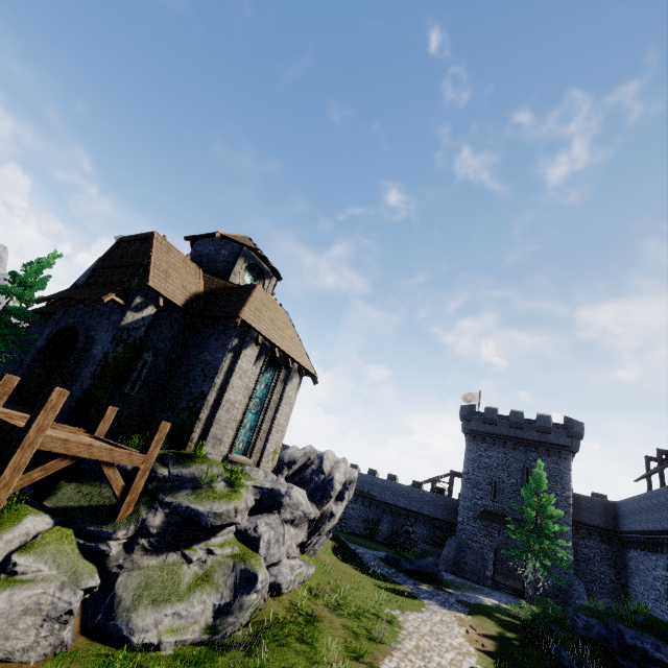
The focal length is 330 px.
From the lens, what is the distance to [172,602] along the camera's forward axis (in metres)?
8.82

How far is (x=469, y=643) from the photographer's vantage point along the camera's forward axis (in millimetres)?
15453

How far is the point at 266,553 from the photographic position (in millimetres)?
11688

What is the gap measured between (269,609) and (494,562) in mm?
31606

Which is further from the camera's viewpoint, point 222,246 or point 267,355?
point 222,246

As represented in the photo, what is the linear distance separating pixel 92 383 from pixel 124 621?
25.5 ft

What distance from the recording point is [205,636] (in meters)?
8.92

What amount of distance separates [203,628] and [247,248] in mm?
17298

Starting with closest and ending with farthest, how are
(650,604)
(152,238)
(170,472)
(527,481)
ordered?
(170,472) < (152,238) < (650,604) < (527,481)

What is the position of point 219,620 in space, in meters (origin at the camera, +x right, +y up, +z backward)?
(-3.23, -8.09, -9.43)

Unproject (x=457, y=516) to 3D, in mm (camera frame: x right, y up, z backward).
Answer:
(14014, -20637, -37844)

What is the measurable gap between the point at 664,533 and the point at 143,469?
100ft

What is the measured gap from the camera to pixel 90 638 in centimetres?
775

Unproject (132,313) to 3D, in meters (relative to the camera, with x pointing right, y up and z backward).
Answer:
(-8.19, 0.83, -13.55)

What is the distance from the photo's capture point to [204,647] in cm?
877

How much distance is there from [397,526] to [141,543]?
38.1 m

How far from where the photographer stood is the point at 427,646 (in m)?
13.3

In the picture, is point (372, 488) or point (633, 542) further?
point (372, 488)

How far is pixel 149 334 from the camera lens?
568 inches

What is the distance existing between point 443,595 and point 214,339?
22.2 m

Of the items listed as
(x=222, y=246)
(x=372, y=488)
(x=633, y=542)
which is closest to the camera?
(x=222, y=246)

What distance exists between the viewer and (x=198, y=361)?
14805 mm

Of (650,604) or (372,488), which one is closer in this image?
(650,604)
